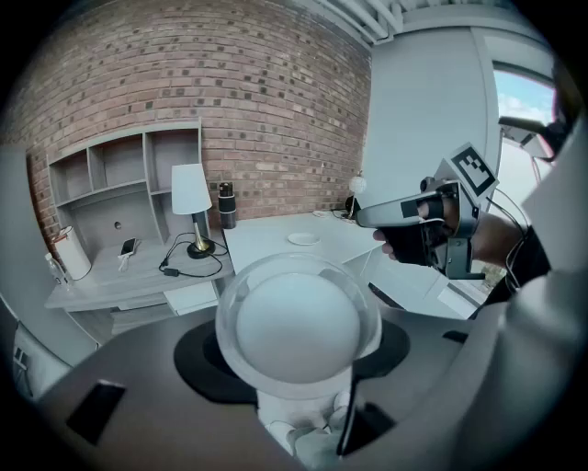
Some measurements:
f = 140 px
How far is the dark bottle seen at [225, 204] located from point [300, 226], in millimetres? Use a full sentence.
The dark bottle seen at [225, 204] and point [300, 226] are 468 mm apart.
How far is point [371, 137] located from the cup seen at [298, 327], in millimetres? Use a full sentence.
Point [371, 137] and the cup seen at [298, 327] are 1608 mm apart.
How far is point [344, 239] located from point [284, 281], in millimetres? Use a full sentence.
Point [344, 239] and point [284, 281] are 762 mm apart.
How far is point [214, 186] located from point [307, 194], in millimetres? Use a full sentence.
Point [214, 186] and point [307, 194] are 670 mm apart.
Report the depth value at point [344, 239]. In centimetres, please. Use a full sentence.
Looking through the camera, point [344, 239] is about 79.1 cm away.
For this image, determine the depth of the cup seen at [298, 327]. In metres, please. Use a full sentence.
The range from the camera to the cup seen at [298, 327] is 0.075 m.
